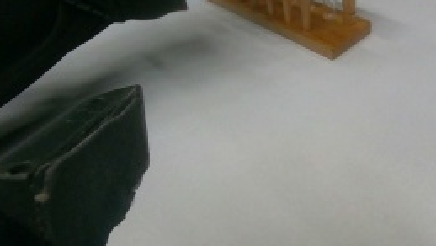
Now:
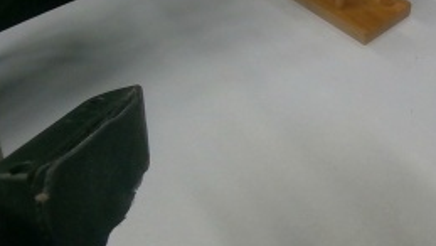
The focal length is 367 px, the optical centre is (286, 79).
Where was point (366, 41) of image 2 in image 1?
[333, 56]
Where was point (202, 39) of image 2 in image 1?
[183, 67]
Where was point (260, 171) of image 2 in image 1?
[242, 173]
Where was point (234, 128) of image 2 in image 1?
[216, 139]
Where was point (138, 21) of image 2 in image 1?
[121, 56]
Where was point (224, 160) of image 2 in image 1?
[208, 168]
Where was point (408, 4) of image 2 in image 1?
[368, 22]
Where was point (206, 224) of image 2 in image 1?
[193, 225]
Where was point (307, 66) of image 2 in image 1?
[281, 81]
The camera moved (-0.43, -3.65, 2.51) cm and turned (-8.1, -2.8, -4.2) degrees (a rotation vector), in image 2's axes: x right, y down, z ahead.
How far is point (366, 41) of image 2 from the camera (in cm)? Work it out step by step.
In image 1: (333, 56)
Lens distortion: small
Corrected for the turn = (333, 56) rotated by (8.1, 2.8, 4.2) degrees = (356, 7)
Shift in y = 7 - 41 = -34 px
Pixels from centre = 7 - 79 = -72 px
Depth = (focal length × move down - pixels from centre × move ahead) / shift = (367 × (-3.65) - (-72) × 2.51) / (-34) = (-1339.55 - (-180.72)) / (-34) = -1158.83 / (-34) = 34.1 cm
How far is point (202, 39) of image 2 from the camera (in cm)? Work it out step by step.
In image 1: (183, 67)
Lens distortion: small
Corrected for the turn = (183, 67) rotated by (8.1, 2.8, 4.2) degrees = (204, 8)
Shift in y = 8 - 39 = -31 px
Pixels from centre = 8 - 79 = -71 px
Depth = (focal length × move down - pixels from centre × move ahead) / shift = (367 × (-3.65) - (-71) × 2.51) / (-31) = (-1339.55 - (-178.21)) / (-31) = -1161.34 / (-31) = 37.5 cm
